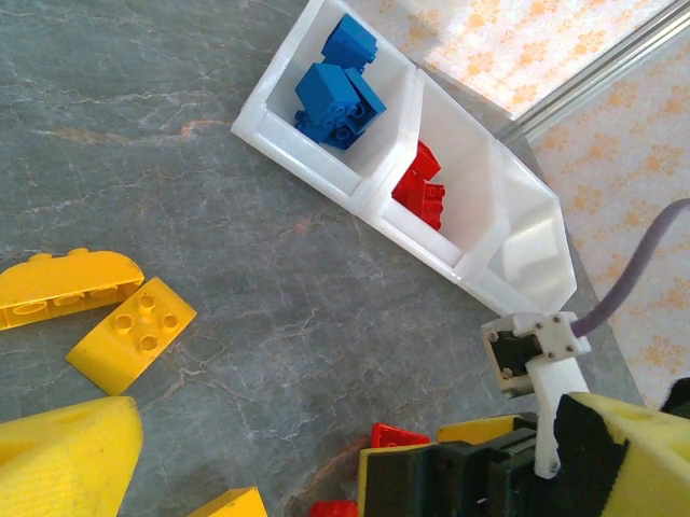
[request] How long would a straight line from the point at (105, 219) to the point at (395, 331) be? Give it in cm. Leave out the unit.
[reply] 23.1
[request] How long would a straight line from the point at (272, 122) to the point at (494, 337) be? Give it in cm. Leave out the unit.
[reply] 21.4
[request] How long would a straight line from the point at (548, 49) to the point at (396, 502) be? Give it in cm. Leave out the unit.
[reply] 76.7
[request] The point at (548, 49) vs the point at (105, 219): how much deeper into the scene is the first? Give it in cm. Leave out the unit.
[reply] 46.0
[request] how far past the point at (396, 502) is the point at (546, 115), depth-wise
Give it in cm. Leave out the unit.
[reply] 61.7
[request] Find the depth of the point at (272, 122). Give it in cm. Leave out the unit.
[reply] 31.3
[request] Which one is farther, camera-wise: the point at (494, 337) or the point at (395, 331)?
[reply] point at (395, 331)
